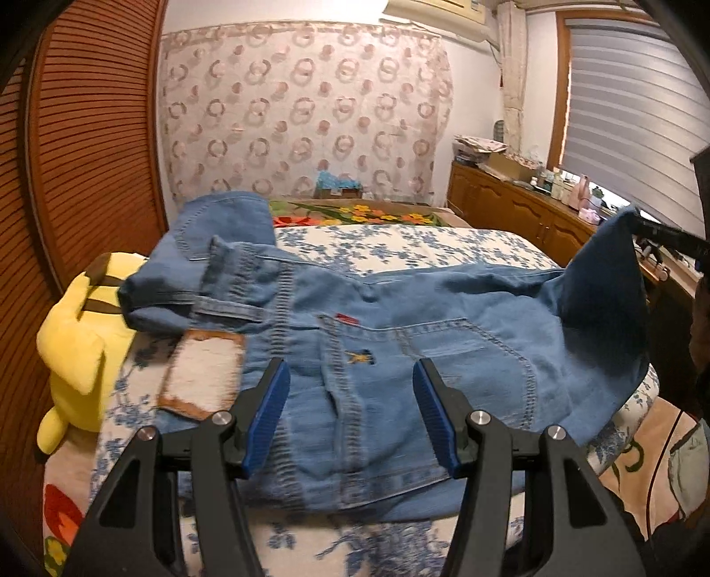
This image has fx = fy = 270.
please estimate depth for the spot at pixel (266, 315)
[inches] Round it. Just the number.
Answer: 8
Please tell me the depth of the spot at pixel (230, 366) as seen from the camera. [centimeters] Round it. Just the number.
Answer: 17
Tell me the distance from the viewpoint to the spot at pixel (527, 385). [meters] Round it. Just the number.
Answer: 0.17
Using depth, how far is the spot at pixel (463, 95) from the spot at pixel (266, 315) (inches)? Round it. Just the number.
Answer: 99
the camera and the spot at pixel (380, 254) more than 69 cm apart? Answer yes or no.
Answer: No
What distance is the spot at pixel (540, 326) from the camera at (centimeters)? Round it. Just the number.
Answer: 23
